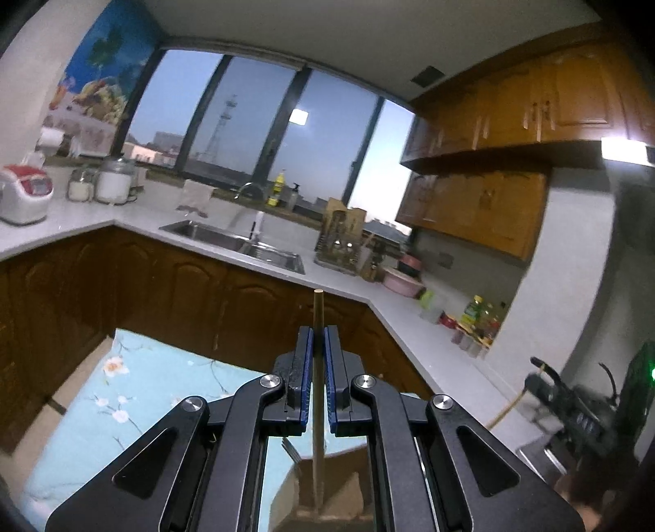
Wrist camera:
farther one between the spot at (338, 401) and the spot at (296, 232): The spot at (296, 232).
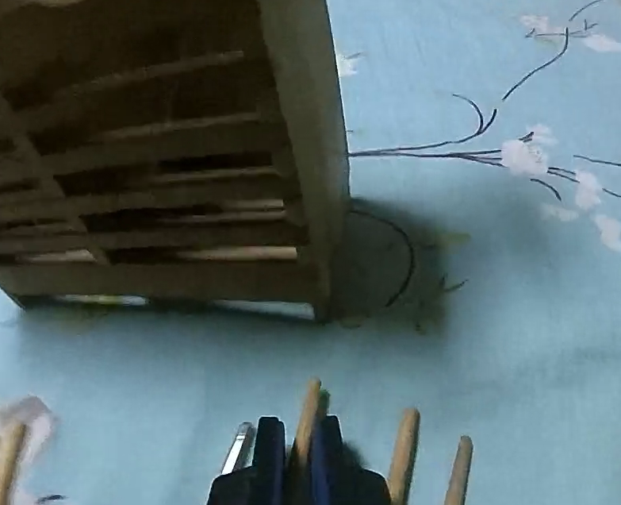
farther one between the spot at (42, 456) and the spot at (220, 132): The spot at (42, 456).
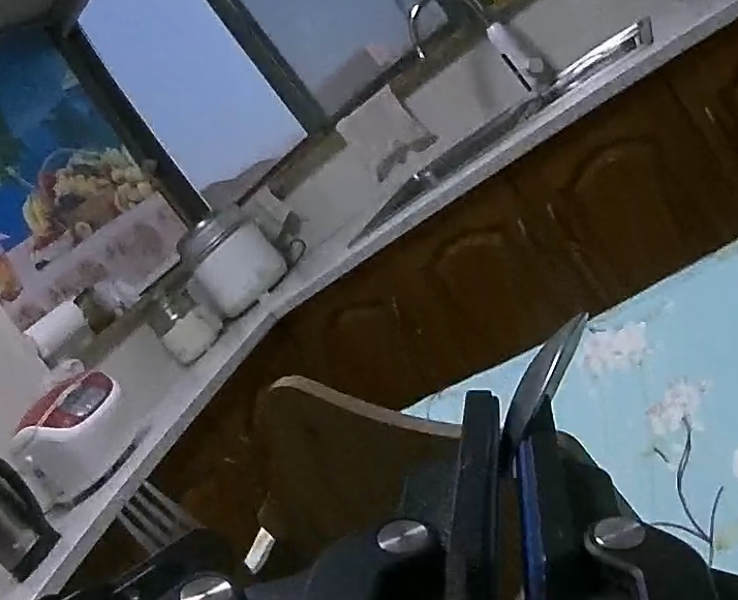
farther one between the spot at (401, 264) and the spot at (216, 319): The spot at (216, 319).
